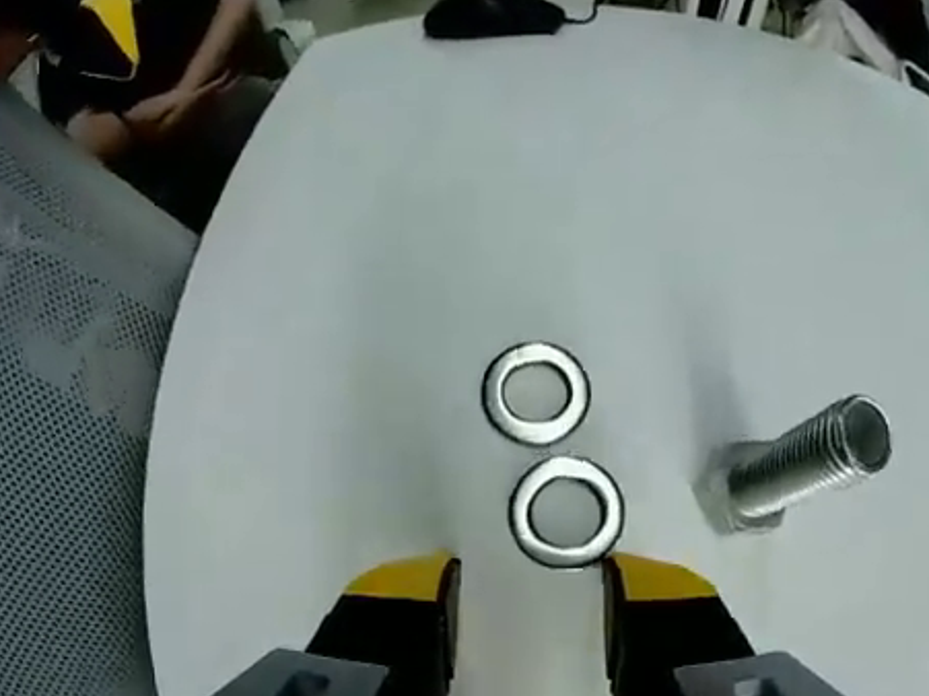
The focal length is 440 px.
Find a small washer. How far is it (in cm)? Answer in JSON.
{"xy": [559, 468], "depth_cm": 13.7}
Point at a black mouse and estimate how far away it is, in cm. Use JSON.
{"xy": [480, 11], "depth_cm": 25.8}
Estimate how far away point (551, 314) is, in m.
0.162
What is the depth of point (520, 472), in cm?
13.7
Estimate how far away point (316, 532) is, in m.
0.129
